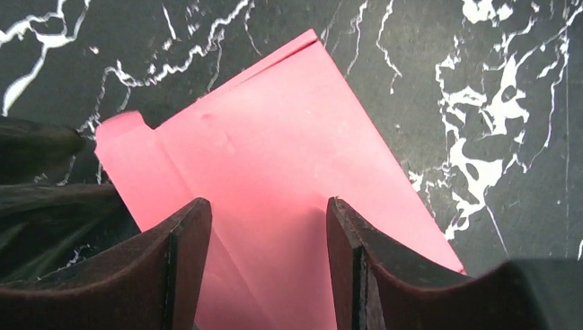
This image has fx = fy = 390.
[request] Which one is less deep in the scene, the box at (282, 143) or the spot at (579, 48)?
A. the box at (282, 143)
B. the spot at (579, 48)
[reply] A
[request] Of the spot at (339, 262) and the spot at (255, 193), which sits deeper in the scene?
A. the spot at (255, 193)
B. the spot at (339, 262)
[reply] A
[request] The spot at (114, 80) further away than the spot at (378, 206)?
A. No
B. Yes
[reply] B
[request] Can you tell how far the spot at (566, 61) is from the camera?
A. 19.3 cm
B. 29.9 cm
[reply] A
[request] How far is the spot at (566, 61) to the box at (282, 143)?
A. 15.1 cm
B. 7.0 cm
[reply] A
[request] At what distance from the camera does the spot at (292, 306) appear?
A. 8.2 cm
B. 15.1 cm
[reply] B
